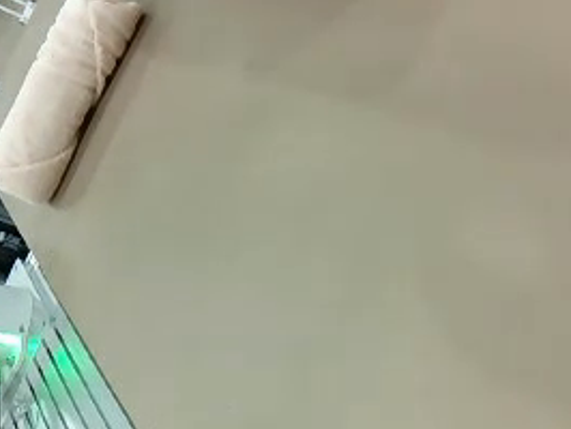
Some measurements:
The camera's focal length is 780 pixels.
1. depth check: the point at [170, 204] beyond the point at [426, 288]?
yes
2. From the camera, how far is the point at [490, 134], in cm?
32.8
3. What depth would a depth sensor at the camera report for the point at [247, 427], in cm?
38.0
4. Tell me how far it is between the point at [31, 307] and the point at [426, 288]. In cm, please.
86.9
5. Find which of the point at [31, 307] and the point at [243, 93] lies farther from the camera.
point at [31, 307]
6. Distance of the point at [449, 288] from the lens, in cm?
31.4
